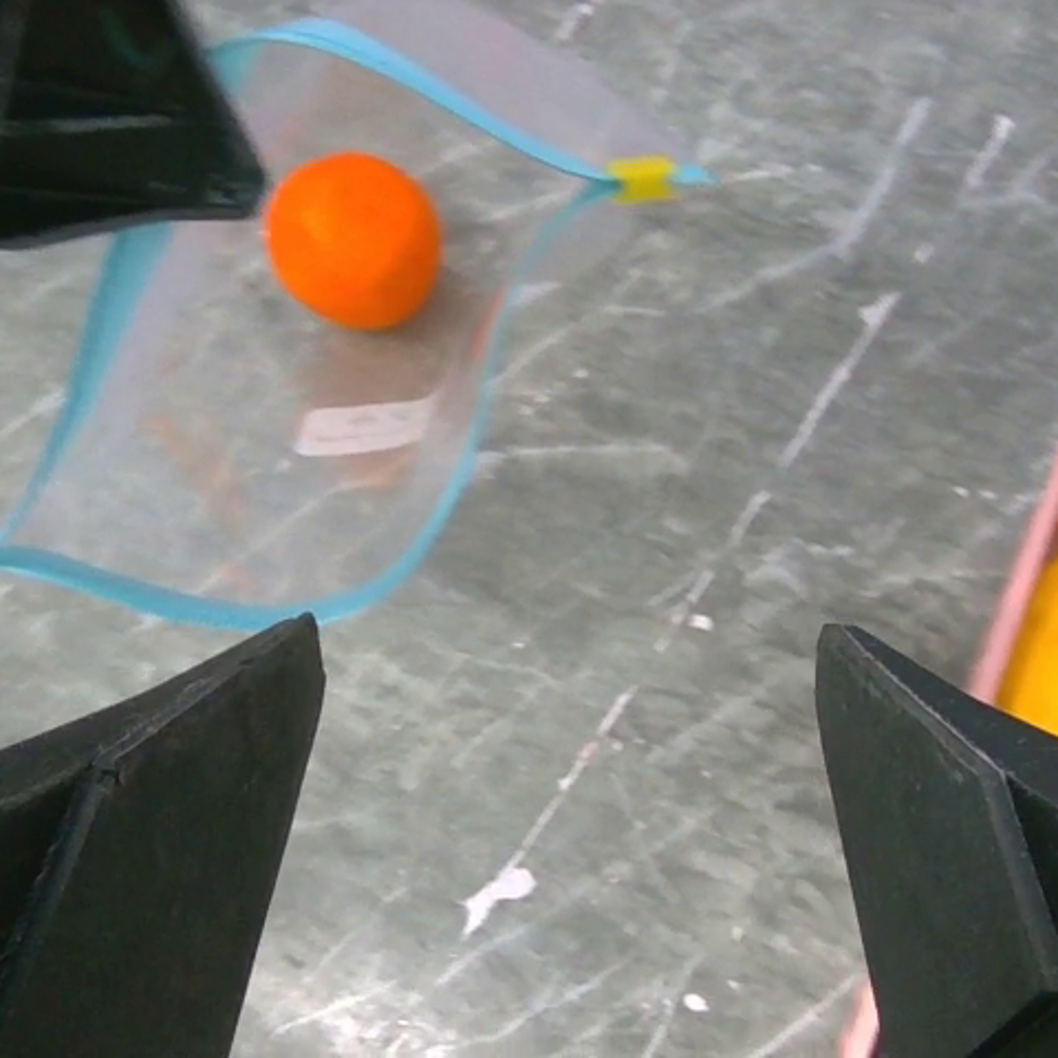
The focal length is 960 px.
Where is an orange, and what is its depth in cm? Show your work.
Pixel: (351, 219)
Opposite edges: (352, 153), (352, 327)
Apparent size = 327 - 153 = 174 px
Real size ≈ 7.4 cm
Depth = focal length * real size / apparent size = 960 * 7.4 / 174 = 40.8 cm
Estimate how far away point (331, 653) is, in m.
0.409
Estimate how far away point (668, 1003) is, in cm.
34.9
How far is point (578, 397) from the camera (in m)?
0.435
